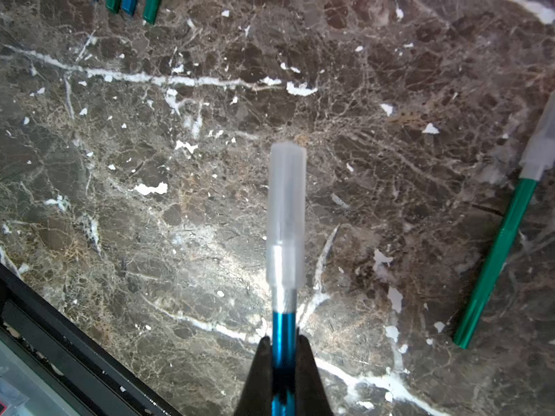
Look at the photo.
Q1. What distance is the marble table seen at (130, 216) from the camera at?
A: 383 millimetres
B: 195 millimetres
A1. B

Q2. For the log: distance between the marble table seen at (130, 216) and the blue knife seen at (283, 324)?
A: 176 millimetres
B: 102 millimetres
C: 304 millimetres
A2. A

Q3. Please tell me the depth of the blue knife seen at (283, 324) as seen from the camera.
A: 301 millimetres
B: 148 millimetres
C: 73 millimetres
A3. C

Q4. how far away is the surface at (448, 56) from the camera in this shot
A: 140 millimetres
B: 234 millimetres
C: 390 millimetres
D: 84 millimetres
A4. A

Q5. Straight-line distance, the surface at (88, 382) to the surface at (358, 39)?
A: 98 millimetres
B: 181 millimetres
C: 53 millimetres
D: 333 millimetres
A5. D

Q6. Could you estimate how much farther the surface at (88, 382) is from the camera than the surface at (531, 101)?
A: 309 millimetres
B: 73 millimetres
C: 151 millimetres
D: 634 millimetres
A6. B

